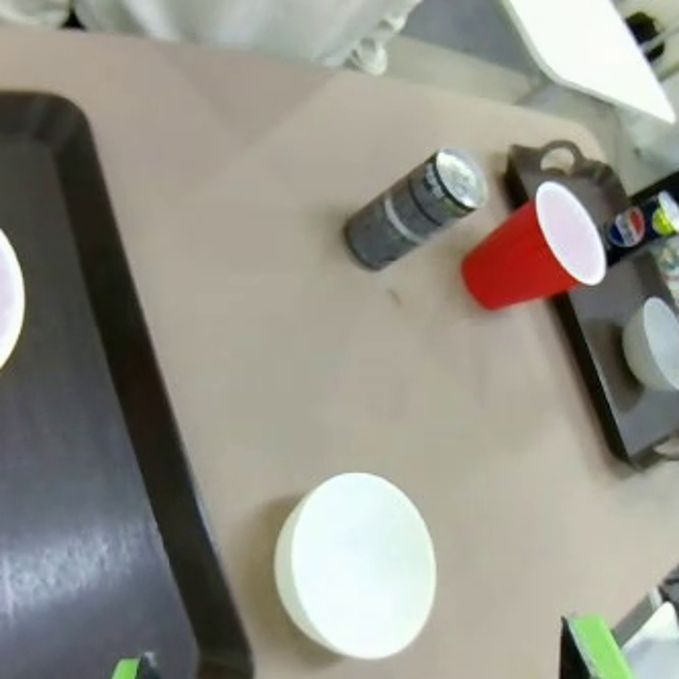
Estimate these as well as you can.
<question>To move the red cup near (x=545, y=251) closer to the middle of the picture, which way would it have to go, right or left?</question>
<answer>left</answer>
<question>If the red cup were knocked straight sideways toward the closer of the photo's left and right edges, which edge would it head for, left or right?</question>
<answer>right</answer>
